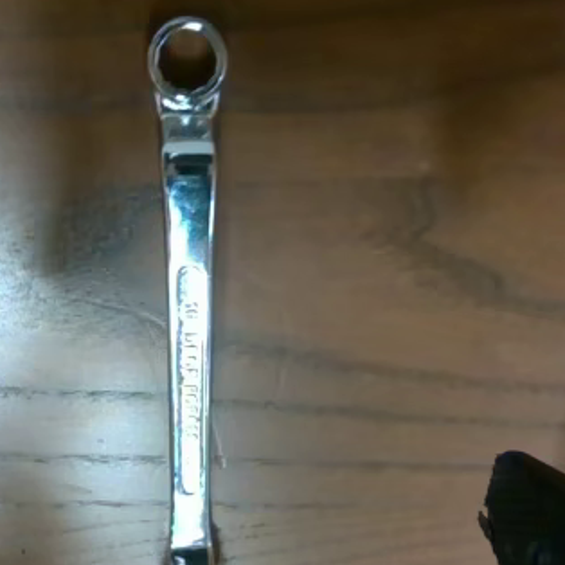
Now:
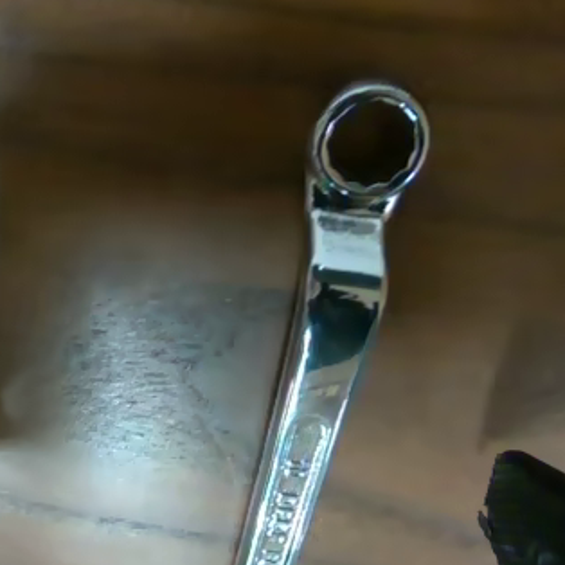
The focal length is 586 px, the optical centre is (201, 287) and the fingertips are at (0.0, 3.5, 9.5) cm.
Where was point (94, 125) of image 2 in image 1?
out of view
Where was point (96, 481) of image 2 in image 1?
[52, 361]
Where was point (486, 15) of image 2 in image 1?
out of view
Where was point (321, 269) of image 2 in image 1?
[174, 155]
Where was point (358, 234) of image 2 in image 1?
[195, 127]
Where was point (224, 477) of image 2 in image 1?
[148, 341]
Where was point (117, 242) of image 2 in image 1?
[32, 166]
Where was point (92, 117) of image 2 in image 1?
out of view
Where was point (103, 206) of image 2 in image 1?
[16, 140]
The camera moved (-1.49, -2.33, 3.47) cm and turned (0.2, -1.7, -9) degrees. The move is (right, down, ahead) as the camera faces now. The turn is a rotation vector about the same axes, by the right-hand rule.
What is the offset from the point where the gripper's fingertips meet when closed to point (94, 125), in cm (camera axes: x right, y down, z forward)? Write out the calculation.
In image 1: out of view, so can't triangulate
Depth ≈ 8.4 cm
Right of the camera = (x − centre x) × depth ÷ focal length = (94 − 201) × 8.4 ÷ 586 = -1.5 cm
Down from the camera = (y − centre y) × depth ÷ focal length = (125 − 287) × 8.4 ÷ 586 = -2.3 cm
From the fingertips = (right, down, depth) − fingertips = (-1.5, -2.3, 8.4) − (0.0, 3.5, 9.5) = (-1.5, -5.8, -1.1) cm
Would the fingertips close on that exact spot? no
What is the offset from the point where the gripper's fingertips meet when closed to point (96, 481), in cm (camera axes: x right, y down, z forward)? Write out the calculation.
In image 1: (52, 361)
Lens distortion: small
With the camera's turn undone = (52, 361) rotated by (-0.2, 1.7, 9) degrees = (60, 340)
Disparity in y = 340 − 481 = -141 px
Pixels from centre = 340 − 287 = 53 px
Depth = (focal length × move down − pixels from centre × move ahead) ÷ disparity = (586 × (-2.33) − 53 × 3.47) ÷ (-141) = (-1365.38 − 183.91) ÷ (-141) = -1549.29 ÷ (-141) = 11.0 cm
Right of the camera = (x − centre x) × depth ÷ focal length = (96 − 201) × 11.0 ÷ 586 = -2.0 cm
Down from the camera = (y − centre y) × depth ÷ focal length = (481 − 287) × 11.0 ÷ 586 = 3.6 cm
From the fingertips = (right, down, depth) − fingertips = (-2.0, 3.6, 11.0) − (0.0, 3.5, 9.5) = (-2.0, 0.1, 1.5) cm
Would the fingertips close on that exact spot? maybe
